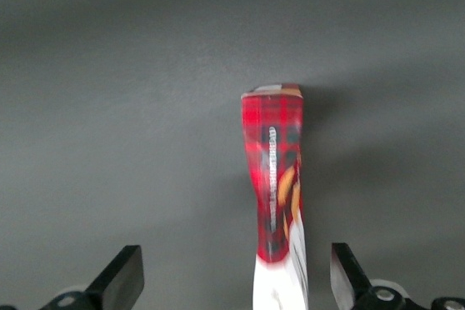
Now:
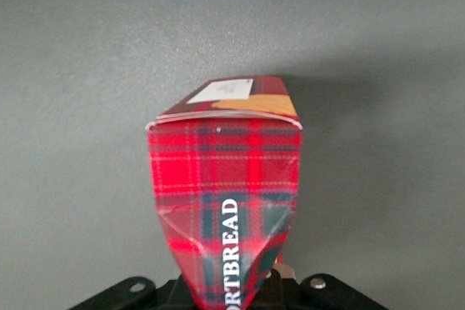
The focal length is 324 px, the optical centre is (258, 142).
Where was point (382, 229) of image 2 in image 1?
[367, 190]
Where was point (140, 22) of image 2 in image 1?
[209, 55]
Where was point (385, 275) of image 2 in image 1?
[371, 223]
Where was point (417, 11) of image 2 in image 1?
[384, 45]
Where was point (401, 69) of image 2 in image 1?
[375, 82]
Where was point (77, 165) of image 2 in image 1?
[164, 147]
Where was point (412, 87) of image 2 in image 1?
[383, 93]
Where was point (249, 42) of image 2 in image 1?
[277, 67]
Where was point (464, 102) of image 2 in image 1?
[418, 102]
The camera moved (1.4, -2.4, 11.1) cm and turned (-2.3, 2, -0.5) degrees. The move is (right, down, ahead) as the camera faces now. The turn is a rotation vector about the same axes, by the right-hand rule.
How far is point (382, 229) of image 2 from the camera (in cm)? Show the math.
In image 1: (367, 190)
Lens distortion: small
Without the rotation = (367, 190) rotated by (2.3, -2, 0.5) degrees = (354, 177)
Disparity in y = 177 - 229 = -52 px
Pixels from centre = 177 - 142 = 35 px
Depth = (focal length × move down - pixels from centre × move ahead) / disparity = (324 × (-2.4) - 35 × 11.1) / (-52) = (-777.6 - 388.5) / (-52) = -1166.1 / (-52) = 22.4 cm
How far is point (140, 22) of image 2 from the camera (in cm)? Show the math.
In image 1: (209, 55)
Lens distortion: small
Without the rotation = (209, 55) rotated by (2.3, -2, 0.5) degrees = (198, 40)
Disparity in x = 198 - 140 = 58 px
Pixels from centre = 198 - 258 = -60 px
Depth = (focal length × move right - pixels from centre × move ahead) / disparity = (324 × 1.4 - (-60) × 11.1) / 58 = (453.6 - (-666)) / 58 = 1119.6 / 58 = 19.3 cm
